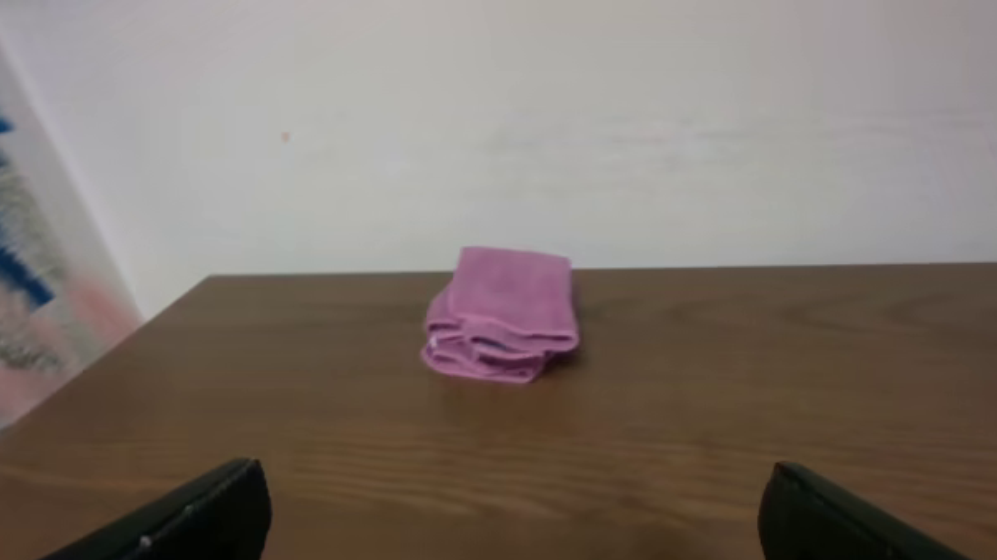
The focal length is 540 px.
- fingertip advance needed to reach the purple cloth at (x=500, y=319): 0.320 m.
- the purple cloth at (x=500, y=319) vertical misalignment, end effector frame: 0.139 m down.
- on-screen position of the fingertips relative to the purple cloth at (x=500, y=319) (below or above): Below.
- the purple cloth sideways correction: 0.009 m left.
